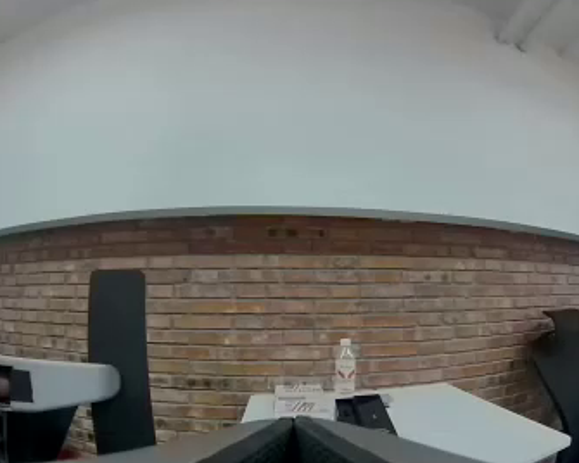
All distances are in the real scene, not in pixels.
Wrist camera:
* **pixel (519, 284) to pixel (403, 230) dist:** 680 millimeters
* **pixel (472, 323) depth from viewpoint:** 950 millimeters
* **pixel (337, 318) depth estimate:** 946 millimeters
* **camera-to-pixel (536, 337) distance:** 936 millimeters
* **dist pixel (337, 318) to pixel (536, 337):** 1069 millimeters
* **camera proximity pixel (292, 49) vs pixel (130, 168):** pixel (130, 168)
